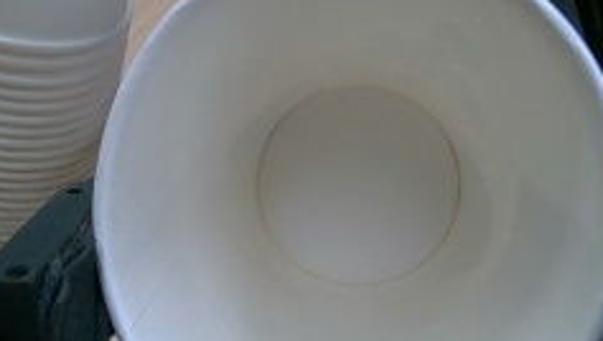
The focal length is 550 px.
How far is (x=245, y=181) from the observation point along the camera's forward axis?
125 mm

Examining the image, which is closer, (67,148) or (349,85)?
(349,85)

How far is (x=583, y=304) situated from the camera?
0.262 feet

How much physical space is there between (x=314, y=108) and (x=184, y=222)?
0.044 metres

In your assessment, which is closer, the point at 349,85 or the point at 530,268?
the point at 530,268

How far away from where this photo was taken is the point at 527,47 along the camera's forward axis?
0.084 m

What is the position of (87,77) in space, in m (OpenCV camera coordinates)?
(-0.072, -0.031, 0.182)

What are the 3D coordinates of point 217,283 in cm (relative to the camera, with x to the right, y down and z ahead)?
(-1.5, 2.1, 9.9)

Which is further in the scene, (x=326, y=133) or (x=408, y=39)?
(x=326, y=133)

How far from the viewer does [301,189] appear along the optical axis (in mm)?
131

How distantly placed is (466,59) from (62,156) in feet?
0.514

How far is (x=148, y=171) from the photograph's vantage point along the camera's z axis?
0.088m

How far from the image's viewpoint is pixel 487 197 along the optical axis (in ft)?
0.355

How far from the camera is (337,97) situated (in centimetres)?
12.4

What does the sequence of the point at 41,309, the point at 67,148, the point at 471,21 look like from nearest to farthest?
1. the point at 41,309
2. the point at 471,21
3. the point at 67,148

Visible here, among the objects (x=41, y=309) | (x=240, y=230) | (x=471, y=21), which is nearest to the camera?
(x=41, y=309)

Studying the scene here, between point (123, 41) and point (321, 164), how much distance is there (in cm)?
10.0

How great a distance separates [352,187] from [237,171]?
27mm

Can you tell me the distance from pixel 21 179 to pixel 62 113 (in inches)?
1.30

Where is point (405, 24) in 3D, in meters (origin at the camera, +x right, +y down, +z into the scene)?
(0.017, -0.024, 0.094)

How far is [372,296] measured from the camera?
11.9 cm

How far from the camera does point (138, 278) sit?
0.084 m
